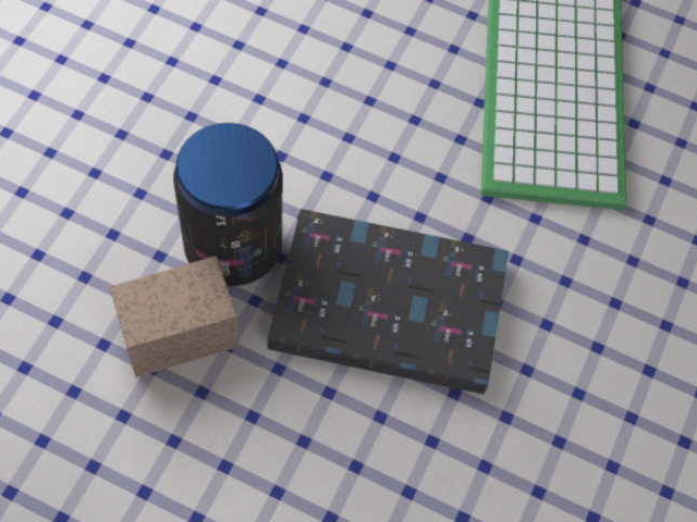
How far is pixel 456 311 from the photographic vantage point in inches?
37.26

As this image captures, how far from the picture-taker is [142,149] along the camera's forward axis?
1027 mm

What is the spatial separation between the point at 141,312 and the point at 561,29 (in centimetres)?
49.9

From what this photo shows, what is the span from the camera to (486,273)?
964mm

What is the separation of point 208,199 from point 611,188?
0.379 m

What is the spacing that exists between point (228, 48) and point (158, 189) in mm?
168

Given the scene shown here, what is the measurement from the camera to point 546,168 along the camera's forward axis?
102.5cm

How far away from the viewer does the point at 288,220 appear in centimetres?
100.2

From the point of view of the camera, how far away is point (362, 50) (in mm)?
1091

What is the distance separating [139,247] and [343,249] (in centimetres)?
17.8

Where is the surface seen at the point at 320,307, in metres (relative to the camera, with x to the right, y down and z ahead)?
(-0.023, 0.038, 0.941)

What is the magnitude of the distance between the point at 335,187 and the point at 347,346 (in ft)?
0.544

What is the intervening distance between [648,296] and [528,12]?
1.010ft

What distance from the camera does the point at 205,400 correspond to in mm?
922

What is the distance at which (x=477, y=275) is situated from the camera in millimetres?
963

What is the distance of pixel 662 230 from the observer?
3.346 feet

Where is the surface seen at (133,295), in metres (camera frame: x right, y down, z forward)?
(-0.170, 0.027, 0.893)

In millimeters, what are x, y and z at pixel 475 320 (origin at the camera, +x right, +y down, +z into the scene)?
(106, 49, 944)
